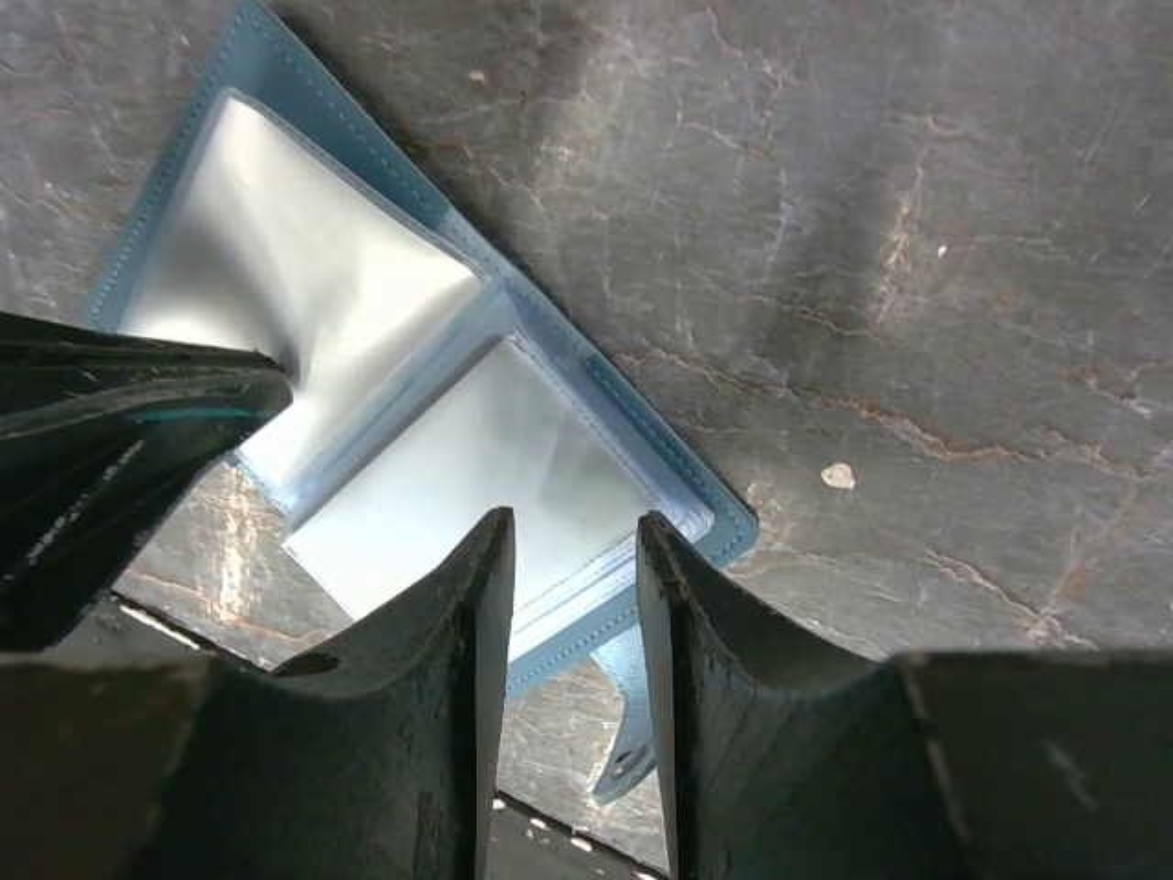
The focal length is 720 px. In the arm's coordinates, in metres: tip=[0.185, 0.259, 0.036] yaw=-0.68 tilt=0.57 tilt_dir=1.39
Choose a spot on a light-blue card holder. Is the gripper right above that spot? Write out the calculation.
Light-blue card holder: at (286, 237)
Going straight down, the gripper lands at: (594, 493)
Offset right in the image ~ -0.069 m
Offset up in the image ~ 0.055 m
Image right, in the arm's axes = (cos(yaw), sin(yaw)) = (cos(-0.68), sin(-0.68)) = (0.778, -0.629)
Image up, in the arm's axes = (-sin(yaw), cos(yaw)) = (0.629, 0.778)
Move = offset right * image right + offset up * image up = -0.069 * (0.778, -0.629) + 0.055 * (0.629, 0.778) = (-0.019, 0.086) m
Goal = tip + move = (0.185, 0.259) + (-0.019, 0.086) = (0.166, 0.345) m
Length of the move = sqrt((-0.019)**2 + 0.086**2) = 0.088 m
Lined up (within 0.02 m)? 0.088 >= 0.02, so no
